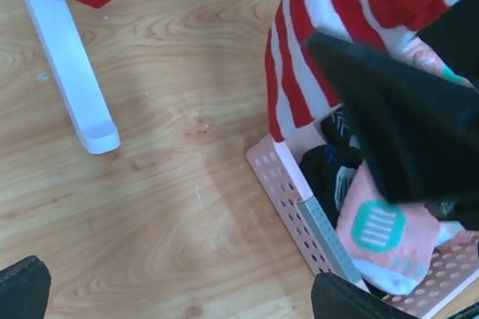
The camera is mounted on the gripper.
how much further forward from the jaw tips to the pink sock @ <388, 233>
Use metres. 0.188 m
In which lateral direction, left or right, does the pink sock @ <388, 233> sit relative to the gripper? right
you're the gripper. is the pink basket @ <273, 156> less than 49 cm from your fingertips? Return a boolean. true
